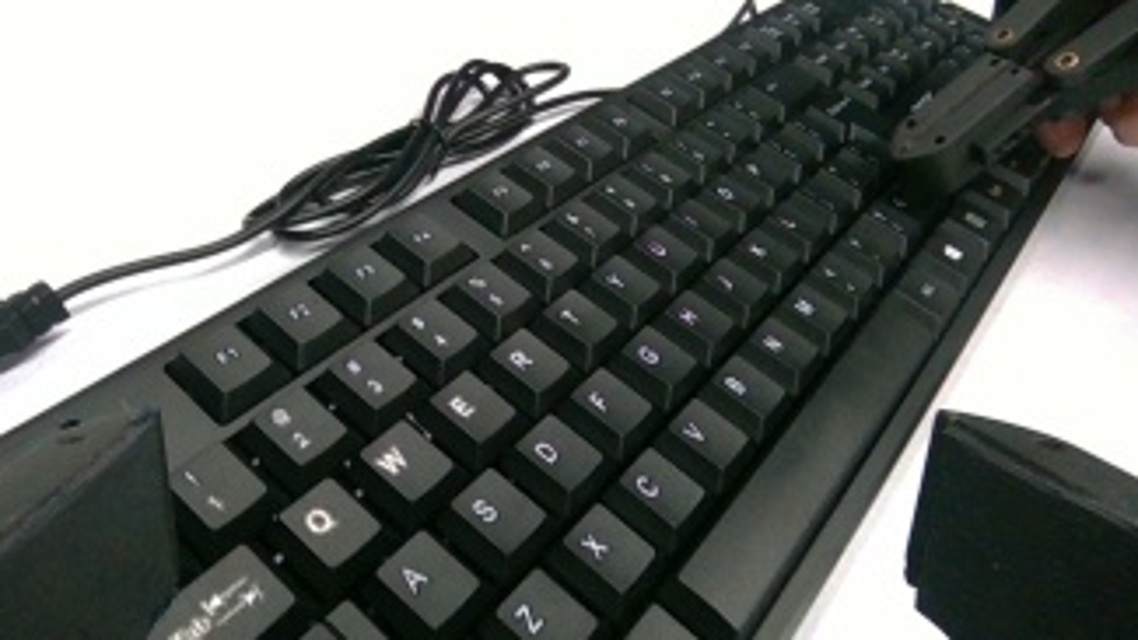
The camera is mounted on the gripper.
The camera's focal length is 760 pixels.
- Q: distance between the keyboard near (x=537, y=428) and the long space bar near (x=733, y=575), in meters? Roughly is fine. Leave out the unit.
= 0.05
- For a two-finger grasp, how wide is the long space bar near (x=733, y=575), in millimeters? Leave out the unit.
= 16
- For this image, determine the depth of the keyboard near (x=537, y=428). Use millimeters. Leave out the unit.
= 154
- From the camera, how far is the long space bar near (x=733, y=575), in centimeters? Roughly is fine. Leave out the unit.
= 14
